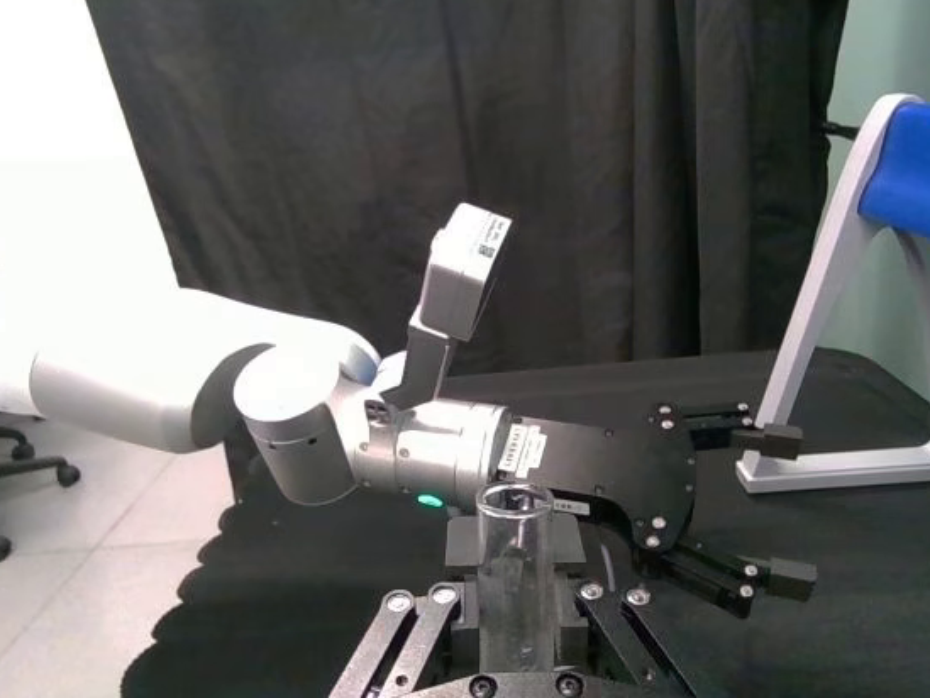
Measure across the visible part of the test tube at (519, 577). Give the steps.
Real span ~ 1.7 cm
Opposite edges: (477, 578), (552, 577)
Span in the image = sqrt((552 - 477)**2 + (578 - 577)**2) = 75 px
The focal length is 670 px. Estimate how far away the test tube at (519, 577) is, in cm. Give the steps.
Distance from the camera = focal length * real span / span in the image = 670 * 1.7 / 75 = 15.2 cm
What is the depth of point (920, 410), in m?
0.566
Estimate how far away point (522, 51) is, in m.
1.097
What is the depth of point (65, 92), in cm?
196.7
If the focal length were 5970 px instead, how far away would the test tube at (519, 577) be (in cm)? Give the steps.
Distance from the camera = focal length * real span / span in the image = 5970 * 1.7 / 75 = 135.3 cm
